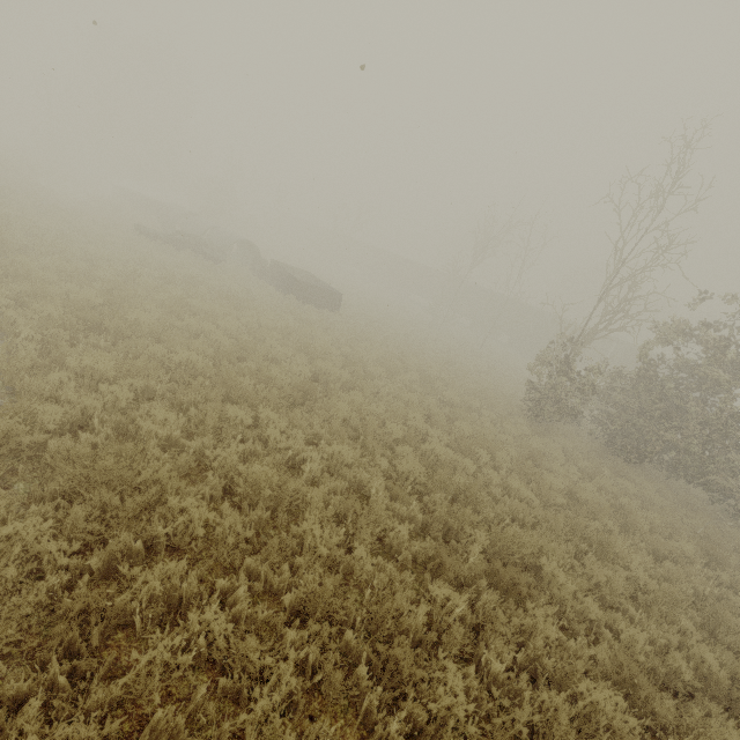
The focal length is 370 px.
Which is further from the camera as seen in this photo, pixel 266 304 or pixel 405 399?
pixel 266 304

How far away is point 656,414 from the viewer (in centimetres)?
1295

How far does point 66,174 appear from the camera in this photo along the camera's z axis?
109 ft

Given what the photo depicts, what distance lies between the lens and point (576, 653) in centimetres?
487

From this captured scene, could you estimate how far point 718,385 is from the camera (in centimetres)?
1135

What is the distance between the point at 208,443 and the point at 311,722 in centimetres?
386

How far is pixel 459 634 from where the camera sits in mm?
4434

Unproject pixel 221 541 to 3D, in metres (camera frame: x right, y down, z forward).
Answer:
(-1.79, 2.07, 4.47)

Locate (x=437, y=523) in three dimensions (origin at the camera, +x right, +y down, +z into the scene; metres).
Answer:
(1.14, 2.59, 6.25)

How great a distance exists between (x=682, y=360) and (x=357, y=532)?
45.4 ft

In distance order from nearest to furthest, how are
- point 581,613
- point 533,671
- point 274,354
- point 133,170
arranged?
point 533,671 < point 581,613 < point 274,354 < point 133,170

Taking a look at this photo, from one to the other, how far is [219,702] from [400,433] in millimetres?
5819

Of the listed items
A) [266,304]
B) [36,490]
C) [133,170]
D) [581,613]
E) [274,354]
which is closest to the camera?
[36,490]

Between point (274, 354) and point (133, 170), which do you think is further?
point (133, 170)

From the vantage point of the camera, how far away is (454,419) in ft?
39.0

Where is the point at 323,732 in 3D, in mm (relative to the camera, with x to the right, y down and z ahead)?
(-403, 3119, 3184)

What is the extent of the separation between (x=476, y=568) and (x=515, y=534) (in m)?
1.12

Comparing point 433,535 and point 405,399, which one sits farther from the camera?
point 405,399

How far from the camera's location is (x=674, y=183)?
12.3m
